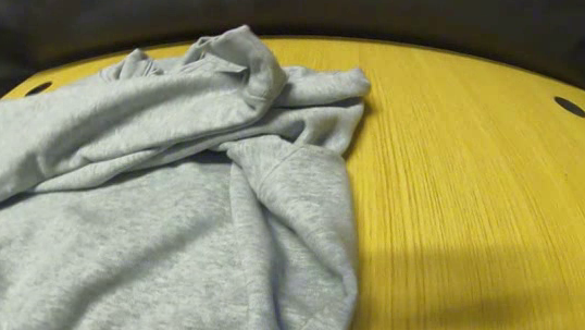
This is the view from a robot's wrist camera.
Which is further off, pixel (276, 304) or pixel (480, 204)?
pixel (480, 204)
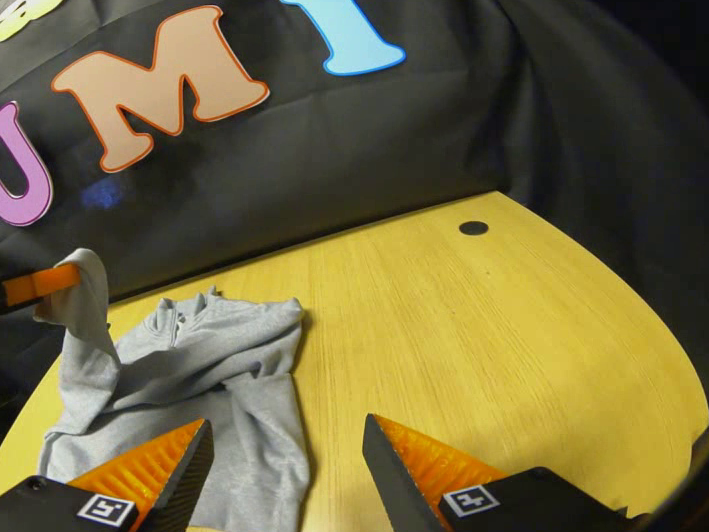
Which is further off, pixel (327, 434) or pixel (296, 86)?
pixel (296, 86)
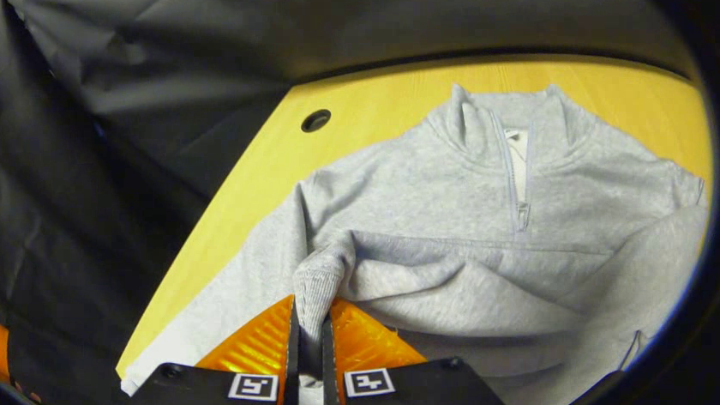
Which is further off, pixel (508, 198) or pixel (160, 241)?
pixel (160, 241)
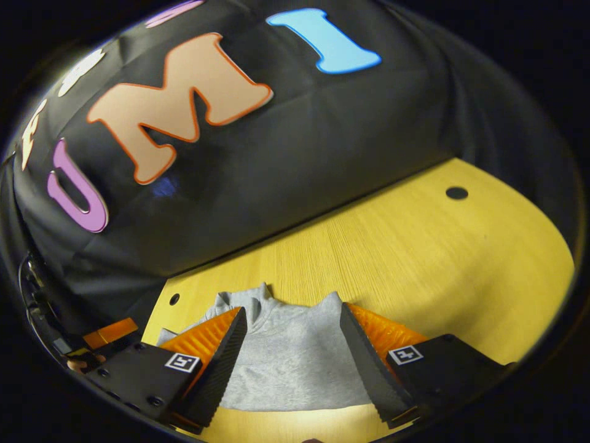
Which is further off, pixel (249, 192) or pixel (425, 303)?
pixel (249, 192)
